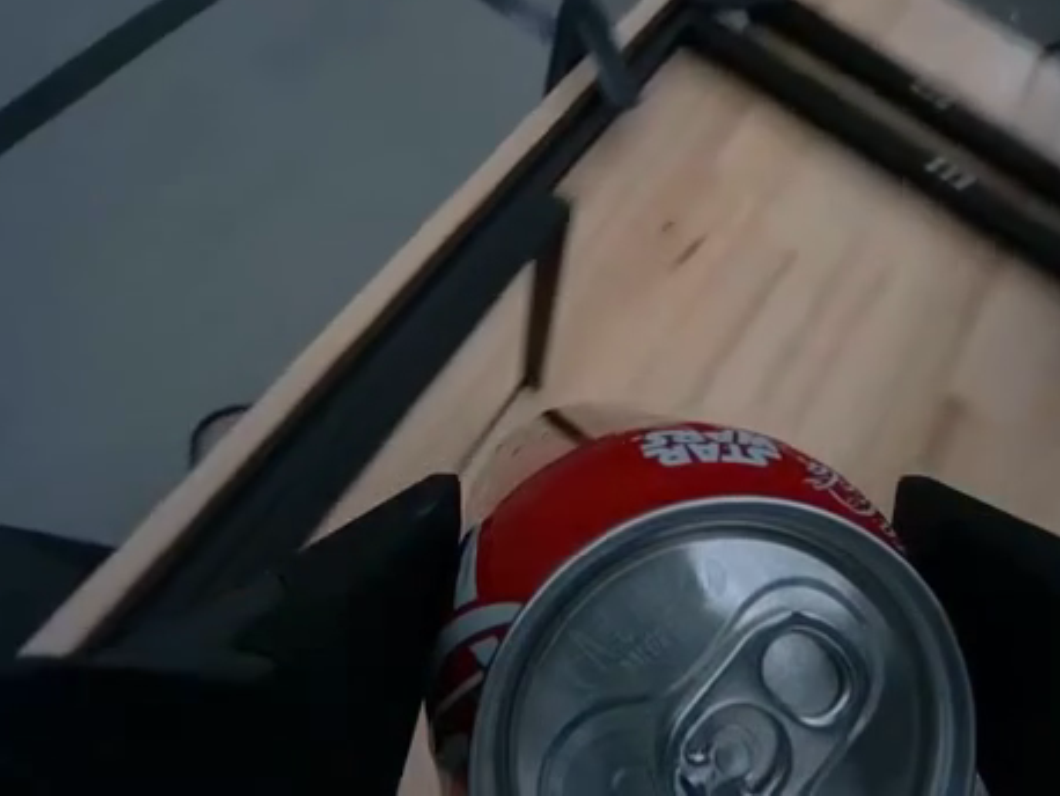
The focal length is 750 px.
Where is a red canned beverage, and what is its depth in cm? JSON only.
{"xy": [695, 646], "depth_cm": 7.8}
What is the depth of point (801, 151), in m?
0.471
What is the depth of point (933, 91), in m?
0.496
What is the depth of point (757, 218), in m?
0.442
